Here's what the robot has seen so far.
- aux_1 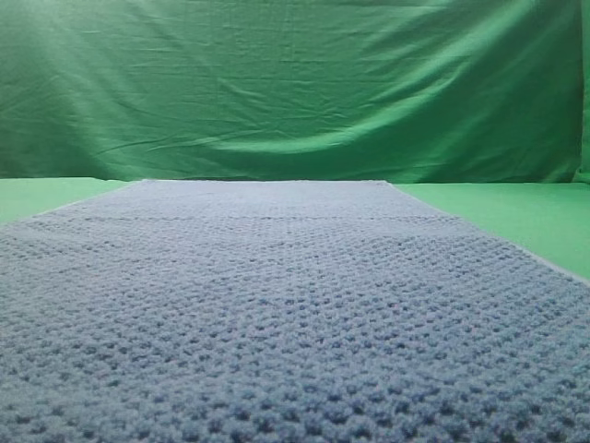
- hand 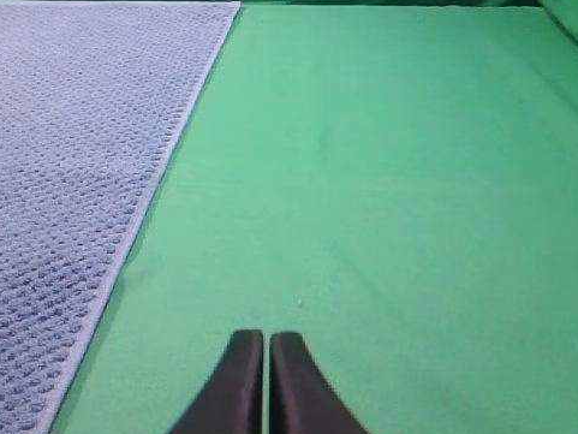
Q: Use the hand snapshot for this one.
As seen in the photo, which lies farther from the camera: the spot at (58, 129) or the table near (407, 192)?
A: spot at (58, 129)
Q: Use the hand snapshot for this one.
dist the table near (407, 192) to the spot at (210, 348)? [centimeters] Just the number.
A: 16.9
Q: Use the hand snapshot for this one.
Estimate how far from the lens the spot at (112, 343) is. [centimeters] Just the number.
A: 28.9
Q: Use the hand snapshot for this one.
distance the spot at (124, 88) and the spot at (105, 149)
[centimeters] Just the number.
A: 10.1
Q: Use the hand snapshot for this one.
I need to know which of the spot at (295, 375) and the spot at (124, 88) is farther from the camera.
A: spot at (124, 88)
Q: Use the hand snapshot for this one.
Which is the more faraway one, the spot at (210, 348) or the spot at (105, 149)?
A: spot at (105, 149)
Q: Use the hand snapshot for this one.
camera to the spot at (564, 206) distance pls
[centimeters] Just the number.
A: 37.3
